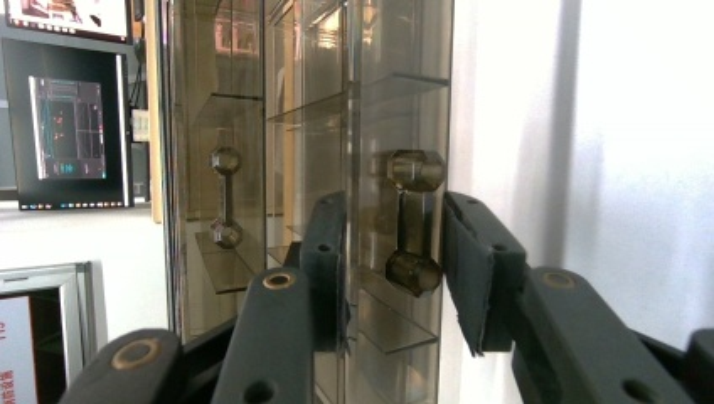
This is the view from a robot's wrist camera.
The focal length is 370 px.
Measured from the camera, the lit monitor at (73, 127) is 137.8 cm away.
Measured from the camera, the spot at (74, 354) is 121.3 cm away.
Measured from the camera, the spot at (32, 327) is 114.3 cm away.
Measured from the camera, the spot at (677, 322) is 9.0 cm away.
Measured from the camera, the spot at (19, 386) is 116.2 cm away.
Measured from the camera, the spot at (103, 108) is 139.6 cm away.
